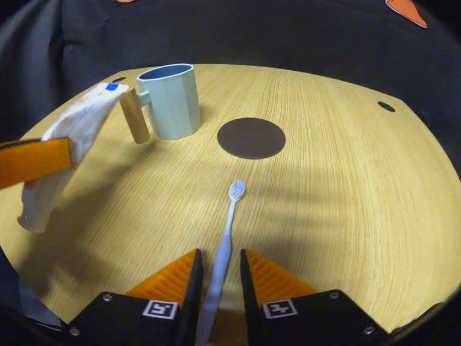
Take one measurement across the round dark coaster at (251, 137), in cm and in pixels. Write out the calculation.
Physical size ≈ 8.8 cm
Edges: (217, 138), (285, 138)
Size in the image = 285 - 217 = 68 px
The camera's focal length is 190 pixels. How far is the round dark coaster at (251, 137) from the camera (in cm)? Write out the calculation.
Depth = focal length * physical size / size in the image = 190 * 8.8 / 68 = 24.6 cm
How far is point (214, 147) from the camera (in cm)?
23.1
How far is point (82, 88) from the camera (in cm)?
54.2
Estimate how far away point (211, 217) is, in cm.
16.5
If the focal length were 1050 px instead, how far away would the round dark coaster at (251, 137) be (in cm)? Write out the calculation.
Depth = focal length * physical size / size in the image = 1050 * 8.8 / 68 = 135.9 cm
